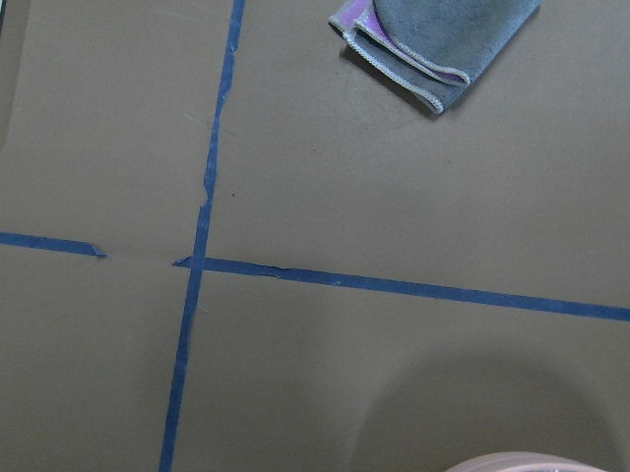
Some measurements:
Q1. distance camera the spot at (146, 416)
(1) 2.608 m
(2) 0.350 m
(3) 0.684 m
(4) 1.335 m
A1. (2)

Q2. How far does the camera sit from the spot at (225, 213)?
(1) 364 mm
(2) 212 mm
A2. (1)

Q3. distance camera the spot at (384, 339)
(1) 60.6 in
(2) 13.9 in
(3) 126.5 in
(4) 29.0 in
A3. (2)

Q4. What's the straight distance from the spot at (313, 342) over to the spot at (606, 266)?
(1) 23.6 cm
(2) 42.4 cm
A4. (1)

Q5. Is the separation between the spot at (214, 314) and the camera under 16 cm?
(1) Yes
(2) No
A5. (2)

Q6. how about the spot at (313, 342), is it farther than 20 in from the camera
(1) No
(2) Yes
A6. (1)

